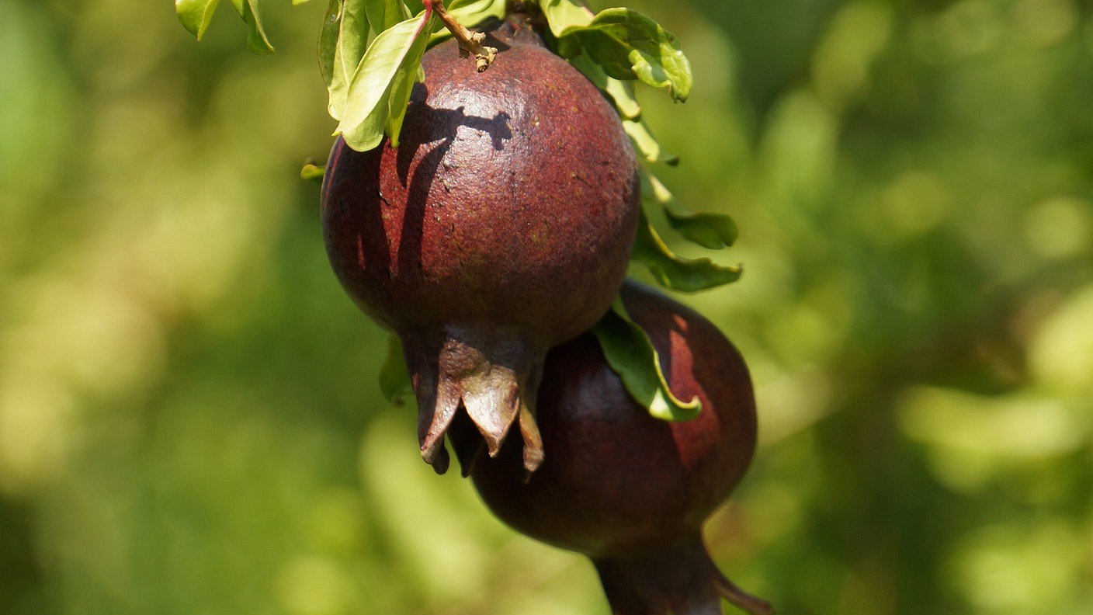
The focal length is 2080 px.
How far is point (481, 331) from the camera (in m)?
0.443
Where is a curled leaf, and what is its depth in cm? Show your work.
Pixel: (383, 85)
Edges: (354, 148), (425, 12)
Size in the image = sqrt((425 - 354)**2 + (148 - 12)**2) = 153 px
True size ~ 3.1 cm
Distance = focal length * true size / size in the image = 2080 * 3.1 / 153 = 42.1 cm
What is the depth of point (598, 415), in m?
0.486
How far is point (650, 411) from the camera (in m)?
0.481
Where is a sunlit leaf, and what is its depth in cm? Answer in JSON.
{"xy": [351, 35], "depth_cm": 43.1}
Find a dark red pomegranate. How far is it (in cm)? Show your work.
Pixel: (486, 232)
Edges: (442, 470), (526, 26)
Size in the image = sqrt((526 - 442)**2 + (470 - 26)**2) = 452 px
True size ~ 9.5 cm
Distance = focal length * true size / size in the image = 2080 * 9.5 / 452 = 43.7 cm
